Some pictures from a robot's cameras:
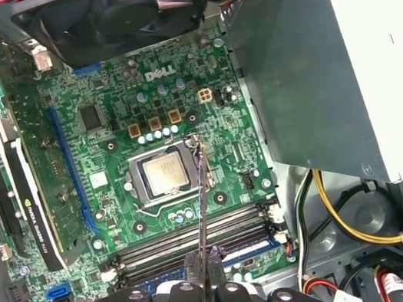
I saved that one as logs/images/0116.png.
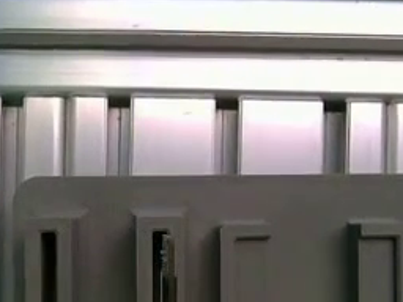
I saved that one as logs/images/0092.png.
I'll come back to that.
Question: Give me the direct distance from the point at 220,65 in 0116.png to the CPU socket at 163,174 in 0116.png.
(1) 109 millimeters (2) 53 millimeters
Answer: (1)

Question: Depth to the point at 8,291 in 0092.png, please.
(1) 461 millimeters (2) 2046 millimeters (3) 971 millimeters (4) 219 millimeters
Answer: (4)

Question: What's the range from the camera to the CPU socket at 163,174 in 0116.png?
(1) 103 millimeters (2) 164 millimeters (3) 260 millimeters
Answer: (3)

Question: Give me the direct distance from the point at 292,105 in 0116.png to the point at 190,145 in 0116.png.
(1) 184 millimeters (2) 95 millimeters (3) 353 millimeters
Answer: (2)

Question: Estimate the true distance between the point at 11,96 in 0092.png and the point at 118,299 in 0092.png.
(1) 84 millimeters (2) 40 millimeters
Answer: (1)

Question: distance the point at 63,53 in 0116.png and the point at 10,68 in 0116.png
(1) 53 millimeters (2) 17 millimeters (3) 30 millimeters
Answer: (1)

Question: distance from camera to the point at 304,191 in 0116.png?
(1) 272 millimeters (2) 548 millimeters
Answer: (1)

